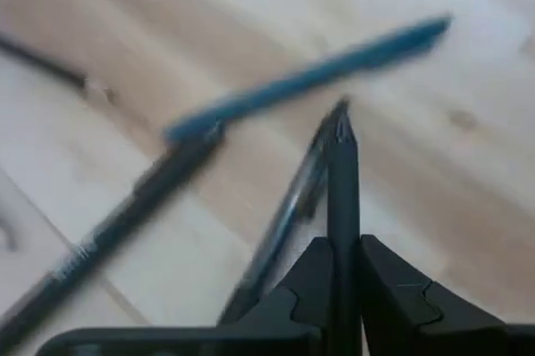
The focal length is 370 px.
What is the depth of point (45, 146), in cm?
15.9
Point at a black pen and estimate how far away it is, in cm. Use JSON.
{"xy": [174, 168], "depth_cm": 14.7}
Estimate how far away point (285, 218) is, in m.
0.14
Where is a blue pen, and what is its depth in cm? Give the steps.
Position in the image: (413, 41)
Edges: (165, 132), (446, 28)
Size in pixels = √((446 − 165)² + (132 − 28)²) = 300 px
Physical size ≈ 14.0 cm
Depth = focal length × physical size ÷ size in pixels = 370 × 14.0 ÷ 300 = 17.3 cm
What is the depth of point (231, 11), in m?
0.19
